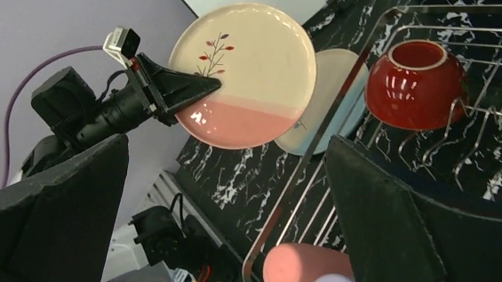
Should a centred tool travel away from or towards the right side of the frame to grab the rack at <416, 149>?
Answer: towards
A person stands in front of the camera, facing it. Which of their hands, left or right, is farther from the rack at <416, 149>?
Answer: right
